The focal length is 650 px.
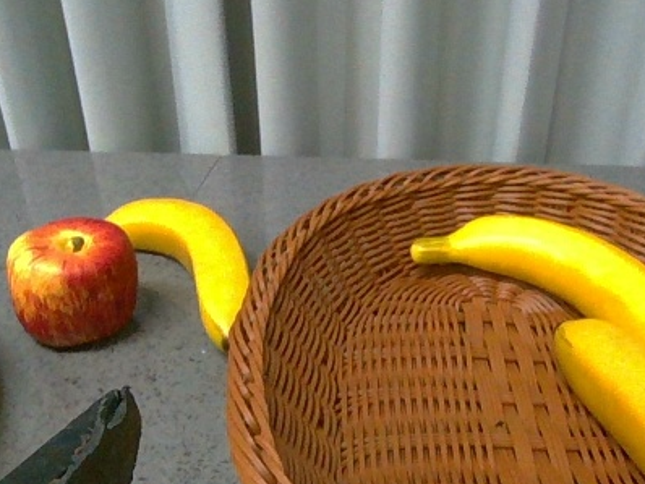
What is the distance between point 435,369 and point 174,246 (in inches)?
7.71

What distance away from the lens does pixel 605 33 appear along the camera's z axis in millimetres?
583

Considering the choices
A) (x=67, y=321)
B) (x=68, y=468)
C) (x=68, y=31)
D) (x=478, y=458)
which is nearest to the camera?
(x=68, y=468)

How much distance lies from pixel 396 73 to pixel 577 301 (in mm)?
316

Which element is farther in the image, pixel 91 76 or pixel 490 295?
pixel 91 76

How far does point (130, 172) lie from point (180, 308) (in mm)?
240

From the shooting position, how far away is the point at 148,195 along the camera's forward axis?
0.554 meters

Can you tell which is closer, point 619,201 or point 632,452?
point 632,452

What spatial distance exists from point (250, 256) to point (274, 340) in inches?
6.77

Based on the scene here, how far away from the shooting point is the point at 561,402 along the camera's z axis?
0.310 m

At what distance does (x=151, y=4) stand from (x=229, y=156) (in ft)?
0.523

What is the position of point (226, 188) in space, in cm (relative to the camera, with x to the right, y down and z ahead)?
(-8.4, -4.6, 56.5)

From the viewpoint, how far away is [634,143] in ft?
2.035

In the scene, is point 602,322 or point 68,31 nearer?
point 602,322

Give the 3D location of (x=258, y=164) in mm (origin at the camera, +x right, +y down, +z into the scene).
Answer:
(-61, -73, 614)

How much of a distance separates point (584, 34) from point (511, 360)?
0.381 meters

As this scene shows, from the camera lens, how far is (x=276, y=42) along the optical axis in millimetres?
590

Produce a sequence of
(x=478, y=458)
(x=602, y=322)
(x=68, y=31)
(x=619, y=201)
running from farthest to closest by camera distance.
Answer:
(x=68, y=31)
(x=619, y=201)
(x=602, y=322)
(x=478, y=458)

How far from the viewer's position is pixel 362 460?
27.9 centimetres

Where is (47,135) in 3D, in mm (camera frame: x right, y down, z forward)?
(-281, -109, 662)

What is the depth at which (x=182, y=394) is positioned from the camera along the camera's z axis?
33.3cm

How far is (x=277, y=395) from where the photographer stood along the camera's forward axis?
10.61 inches

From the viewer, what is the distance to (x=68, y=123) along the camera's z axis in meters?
0.666
